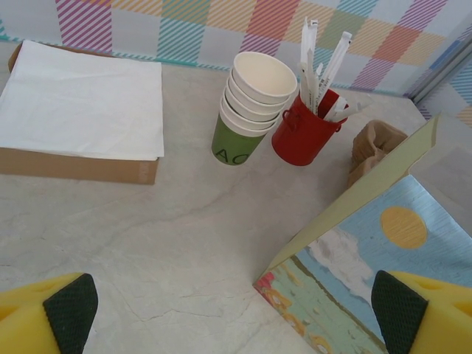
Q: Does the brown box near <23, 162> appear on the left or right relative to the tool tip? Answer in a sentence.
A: Compared with the jaws, the brown box near <23, 162> is off to the left.
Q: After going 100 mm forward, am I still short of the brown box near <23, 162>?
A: Yes.
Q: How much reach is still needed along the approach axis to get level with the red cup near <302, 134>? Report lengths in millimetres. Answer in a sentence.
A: The forward offset of the red cup near <302, 134> from the gripper's fingertips along the gripper's axis is 397 mm.
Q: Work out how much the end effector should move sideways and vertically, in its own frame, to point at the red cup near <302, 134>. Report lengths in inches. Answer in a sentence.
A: The alignment correction needed for the red cup near <302, 134> in the gripper's own frame is 4.7 in to the right and 2.9 in down.
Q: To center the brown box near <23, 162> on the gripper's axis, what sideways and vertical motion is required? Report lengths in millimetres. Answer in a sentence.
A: In the gripper frame, pointing the fingers straight at the brown box near <23, 162> calls for a shift of 255 mm to the left and 65 mm down.
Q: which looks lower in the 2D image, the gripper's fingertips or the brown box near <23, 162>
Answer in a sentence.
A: In the 2D image, the gripper's fingertips appear lower than the brown box near <23, 162>.
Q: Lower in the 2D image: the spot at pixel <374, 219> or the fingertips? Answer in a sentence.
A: In the 2D image, the fingertips appear lower than the spot at pixel <374, 219>.
